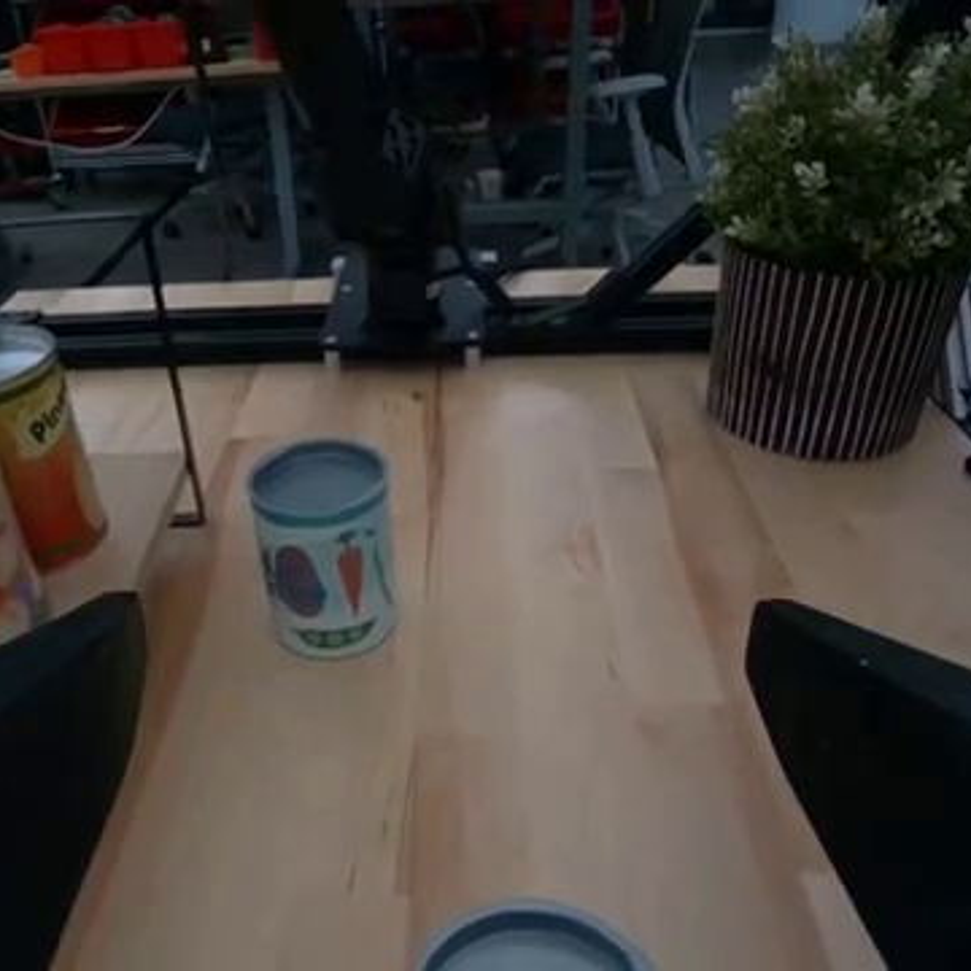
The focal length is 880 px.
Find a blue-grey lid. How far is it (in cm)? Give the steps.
Location: (319, 481)
Endpoints: (249, 484), (387, 484)
Apparent size = 387 - 249 = 138 px
True size: about 6.3 cm
Distance from the camera = focal length * true size / apparent size = 880 * 6.3 / 138 = 40.2 cm
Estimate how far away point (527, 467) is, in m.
0.553
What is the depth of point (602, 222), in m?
3.109
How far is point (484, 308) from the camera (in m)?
0.719
